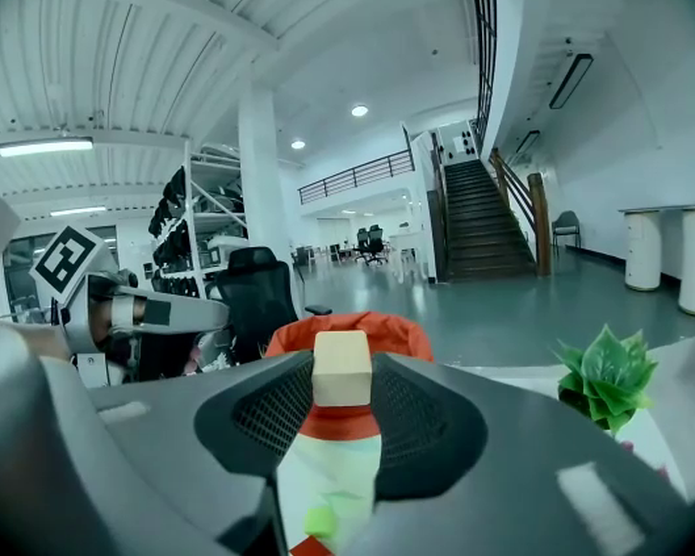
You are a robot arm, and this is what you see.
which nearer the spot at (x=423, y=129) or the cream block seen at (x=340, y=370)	cream block seen at (x=340, y=370)
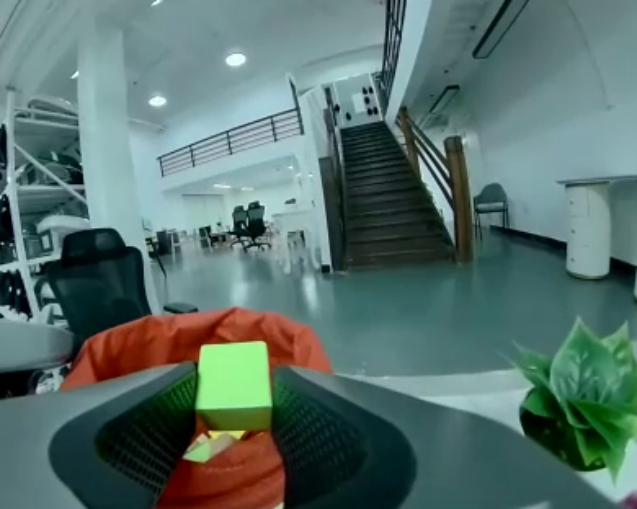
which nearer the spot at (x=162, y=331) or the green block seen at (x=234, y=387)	green block seen at (x=234, y=387)
